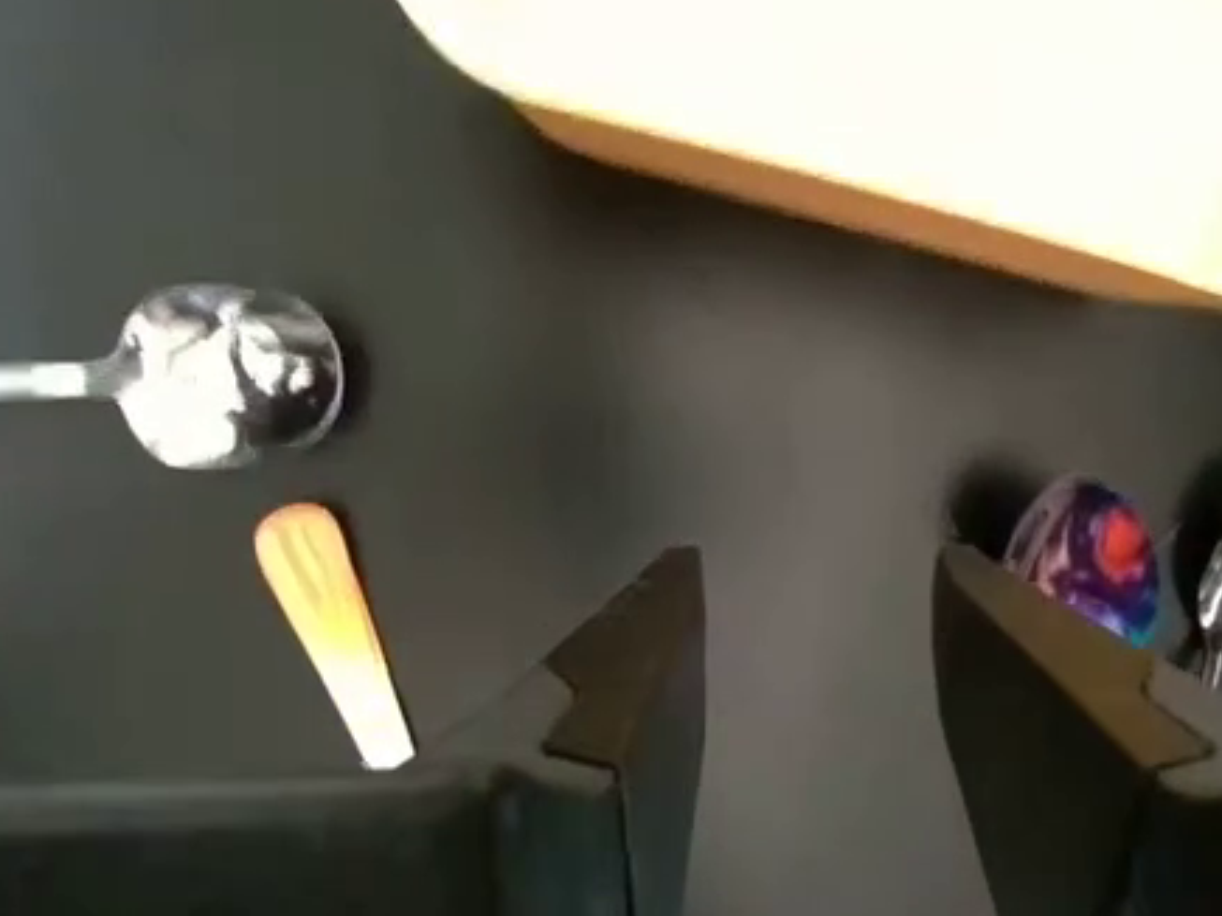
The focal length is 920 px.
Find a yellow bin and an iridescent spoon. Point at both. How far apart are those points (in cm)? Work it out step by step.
Yellow bin: pixel (1009, 94), depth ~ 21.9 cm
Iridescent spoon: pixel (1085, 560), depth ~ 20.3 cm
Difference across the image ~ 11.1 cm
Depth difference = 21.9 - 20.3 = 1.6 cm
Distance = sqrt(difference across the image**2 + depth difference**2) = sqrt(11.1**2 + 1.6**2) = 11.2 cm
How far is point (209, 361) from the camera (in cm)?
18.6
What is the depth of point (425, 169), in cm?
20.5
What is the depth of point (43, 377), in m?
0.193
